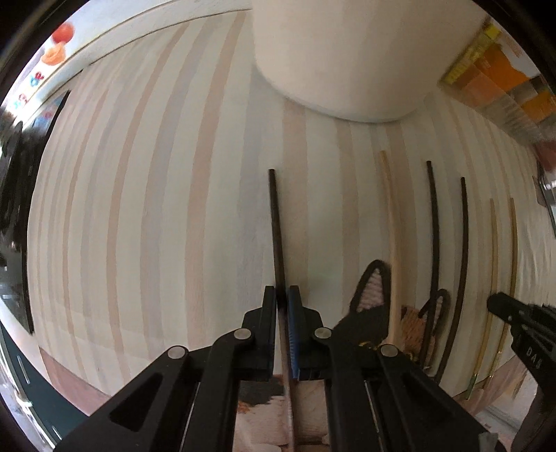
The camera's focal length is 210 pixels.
depth reading for the spot at pixel <158, 73> = 135 mm.
Euclidean the spot at pixel <140, 249>–the spot at pixel <158, 73> = 168 mm.
lens-to-spot at pixel <369, 134> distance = 132 mm.
the spot at pixel <192, 253> distance from lens = 122 mm.
distance camera to the spot at pixel <125, 156> = 127 mm.
